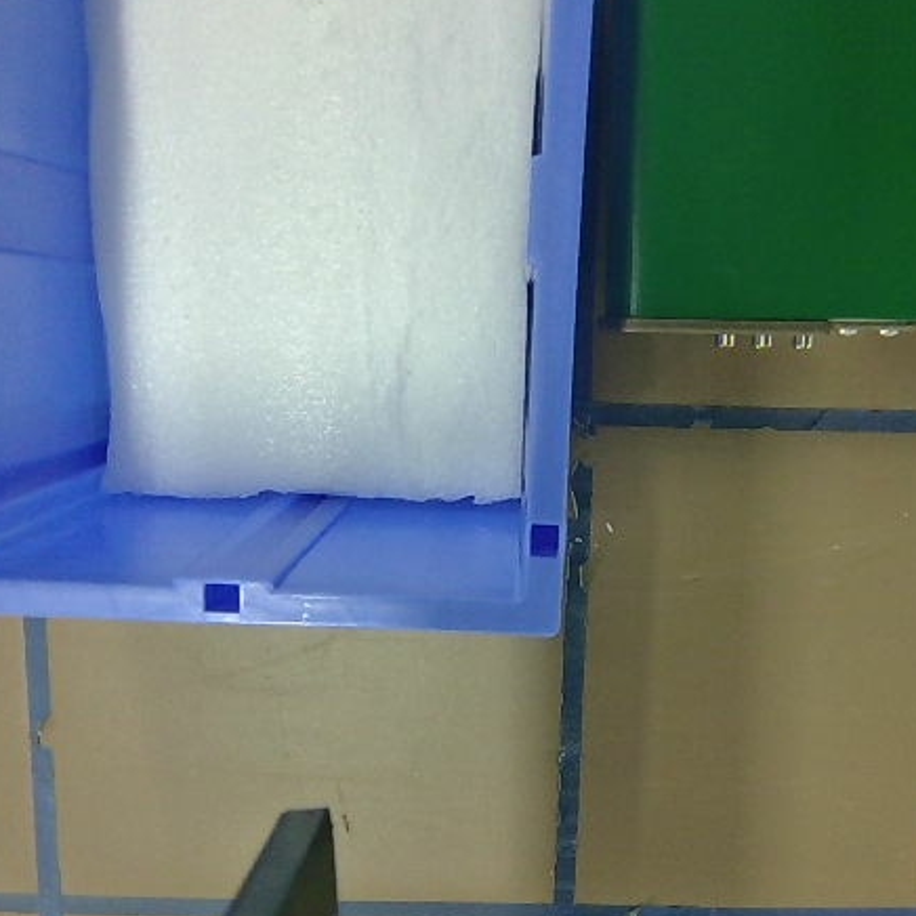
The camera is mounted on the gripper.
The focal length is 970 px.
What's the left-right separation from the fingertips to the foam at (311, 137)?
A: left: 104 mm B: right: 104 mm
A
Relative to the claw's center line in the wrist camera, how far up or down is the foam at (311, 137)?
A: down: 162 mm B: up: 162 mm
B
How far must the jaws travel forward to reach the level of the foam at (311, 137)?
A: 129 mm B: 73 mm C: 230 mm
C
